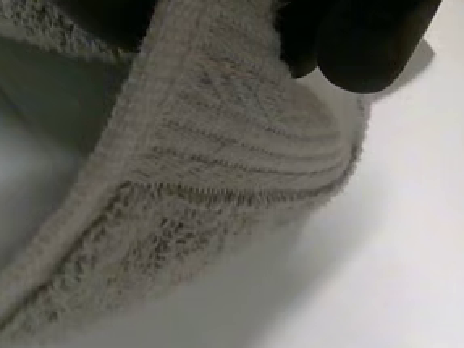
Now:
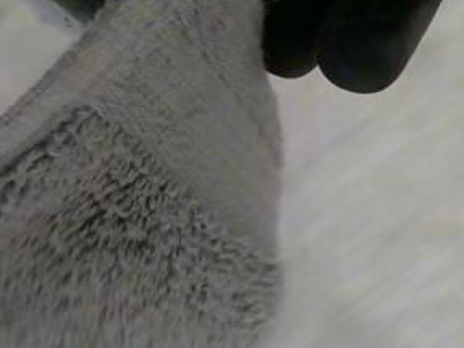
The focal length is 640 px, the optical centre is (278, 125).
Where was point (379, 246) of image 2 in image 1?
out of view
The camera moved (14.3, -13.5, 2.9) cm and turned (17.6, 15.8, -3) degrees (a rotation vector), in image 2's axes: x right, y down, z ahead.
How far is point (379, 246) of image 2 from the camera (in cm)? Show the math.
Same point in image 1: out of view, so can't triangulate
Depth: about 60.8 cm
